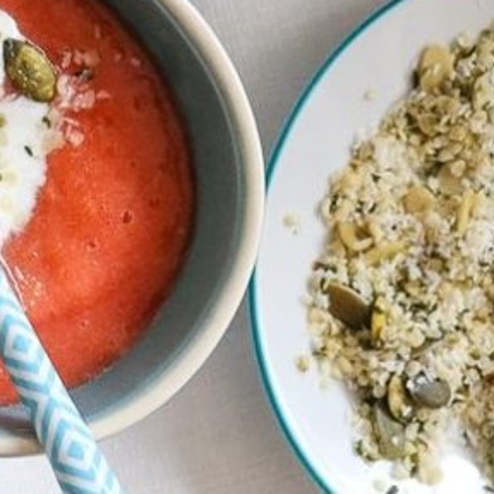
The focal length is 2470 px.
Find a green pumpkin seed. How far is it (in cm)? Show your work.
Position in the image: (30, 69)
Edges: (7, 40), (50, 98)
Span in pixels = √((50 − 7)² + (98 − 40)²) = 72 px
True span ≈ 1.4 cm
Distance from the camera = focal length × true span / span in pixels = 2470 × 1.4 / 72 = 48.0 cm
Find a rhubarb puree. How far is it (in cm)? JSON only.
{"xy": [76, 208], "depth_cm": 49.6}
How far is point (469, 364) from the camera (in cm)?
53.8
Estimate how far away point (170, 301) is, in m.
0.51
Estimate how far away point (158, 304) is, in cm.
51.0
